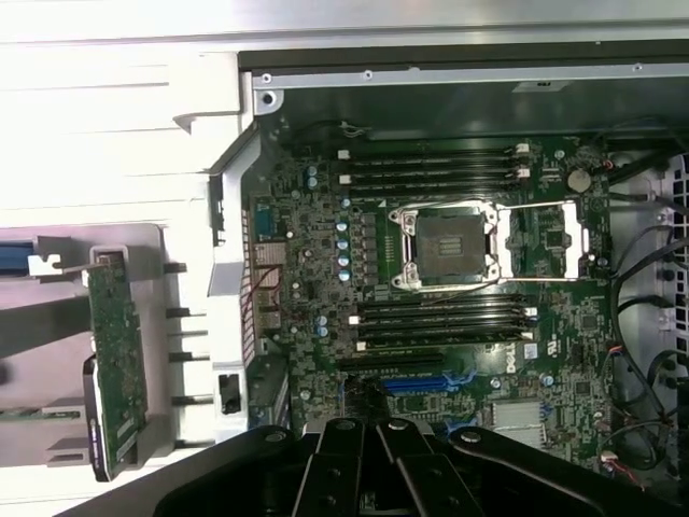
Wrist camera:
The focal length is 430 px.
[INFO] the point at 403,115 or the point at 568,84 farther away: point at 403,115
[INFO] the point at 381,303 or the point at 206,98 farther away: point at 381,303
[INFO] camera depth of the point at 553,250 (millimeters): 363
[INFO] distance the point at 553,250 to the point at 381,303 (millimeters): 156
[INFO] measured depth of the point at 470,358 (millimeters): 364
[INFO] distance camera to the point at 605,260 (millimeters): 363
